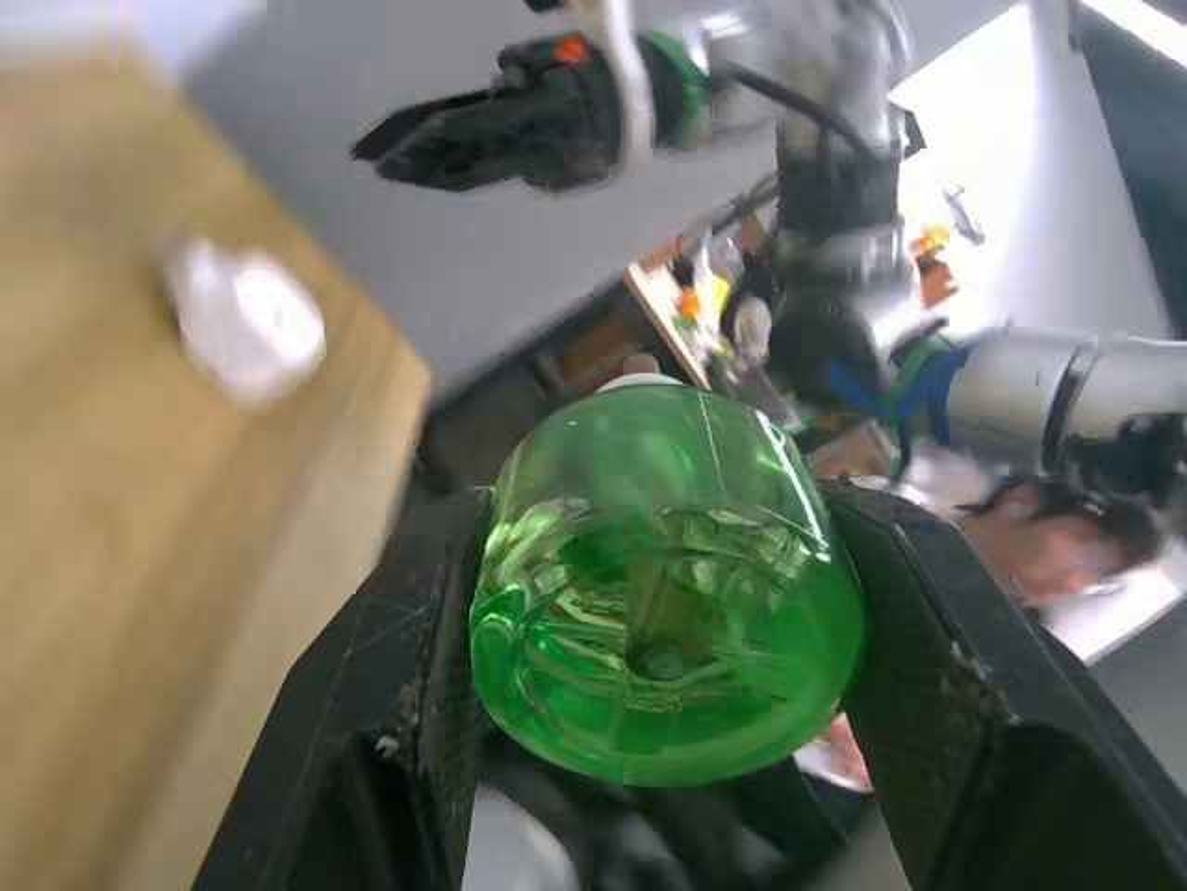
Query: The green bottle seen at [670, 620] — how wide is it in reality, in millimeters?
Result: roughly 40 millimeters
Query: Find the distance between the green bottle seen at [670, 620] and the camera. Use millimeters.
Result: roughly 73 millimeters
